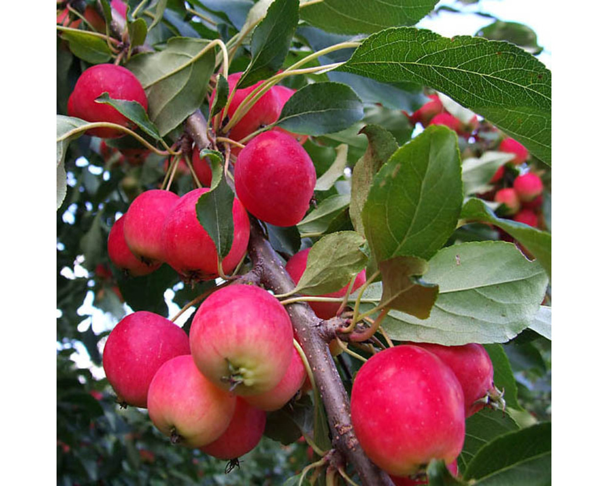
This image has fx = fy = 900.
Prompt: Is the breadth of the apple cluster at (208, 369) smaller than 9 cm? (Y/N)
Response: Y

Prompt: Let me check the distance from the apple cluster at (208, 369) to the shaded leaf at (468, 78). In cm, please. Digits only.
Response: 13.7

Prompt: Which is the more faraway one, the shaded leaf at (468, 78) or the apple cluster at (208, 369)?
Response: shaded leaf

